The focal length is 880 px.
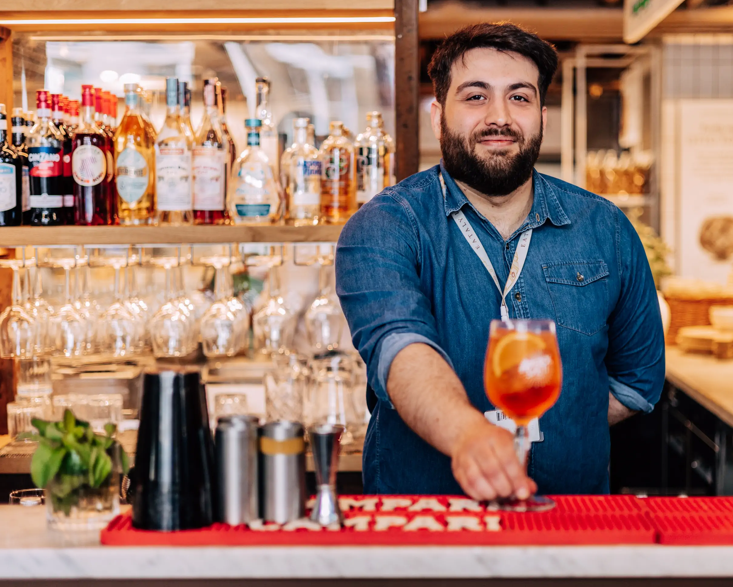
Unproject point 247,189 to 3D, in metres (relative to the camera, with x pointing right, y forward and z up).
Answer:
(-0.29, 2.13, 0.25)

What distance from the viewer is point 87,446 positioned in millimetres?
1172

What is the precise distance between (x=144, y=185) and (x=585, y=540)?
141 cm

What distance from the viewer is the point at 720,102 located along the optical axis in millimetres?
5052

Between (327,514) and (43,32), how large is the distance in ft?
6.37

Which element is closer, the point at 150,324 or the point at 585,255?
the point at 585,255

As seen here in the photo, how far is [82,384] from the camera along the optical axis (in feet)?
8.53

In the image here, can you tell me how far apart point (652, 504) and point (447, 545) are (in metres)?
0.35

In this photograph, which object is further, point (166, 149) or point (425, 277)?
point (166, 149)

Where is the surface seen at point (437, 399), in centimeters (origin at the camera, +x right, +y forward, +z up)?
(10, 128, -15)

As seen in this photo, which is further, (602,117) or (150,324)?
(602,117)

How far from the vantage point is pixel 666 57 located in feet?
16.6

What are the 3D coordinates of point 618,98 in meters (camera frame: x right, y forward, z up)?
(1.60, 5.56, 1.23)

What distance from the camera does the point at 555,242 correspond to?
1763 millimetres

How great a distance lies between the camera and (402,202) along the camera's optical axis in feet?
5.68

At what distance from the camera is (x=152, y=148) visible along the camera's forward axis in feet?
7.23

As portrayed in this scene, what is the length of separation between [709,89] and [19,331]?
4239 millimetres

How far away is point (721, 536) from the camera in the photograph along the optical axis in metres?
1.10

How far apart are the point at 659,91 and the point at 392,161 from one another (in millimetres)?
3349

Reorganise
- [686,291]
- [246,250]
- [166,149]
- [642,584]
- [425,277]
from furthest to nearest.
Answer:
1. [686,291]
2. [246,250]
3. [166,149]
4. [425,277]
5. [642,584]

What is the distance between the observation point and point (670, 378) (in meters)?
3.55

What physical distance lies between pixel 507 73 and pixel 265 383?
3.52 feet

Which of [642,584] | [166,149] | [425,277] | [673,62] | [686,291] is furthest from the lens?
[673,62]
